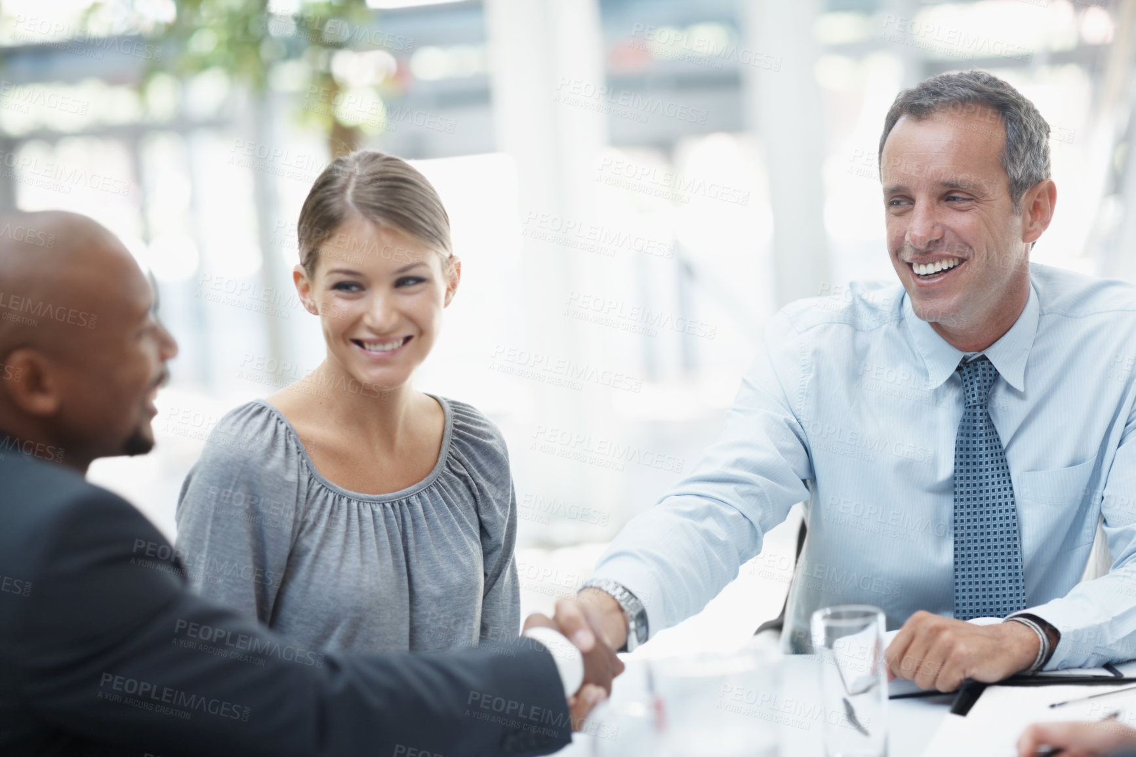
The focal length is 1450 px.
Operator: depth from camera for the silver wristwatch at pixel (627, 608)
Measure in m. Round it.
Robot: About 1.42 meters.
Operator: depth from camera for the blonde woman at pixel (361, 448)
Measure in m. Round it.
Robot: About 1.59 meters.
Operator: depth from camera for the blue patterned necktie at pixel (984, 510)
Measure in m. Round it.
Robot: About 1.59 meters.
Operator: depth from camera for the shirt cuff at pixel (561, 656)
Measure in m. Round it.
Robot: About 1.26 meters.
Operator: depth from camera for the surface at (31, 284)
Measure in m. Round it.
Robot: About 1.10 meters.
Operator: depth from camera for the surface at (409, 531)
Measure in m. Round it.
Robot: About 1.57 meters.
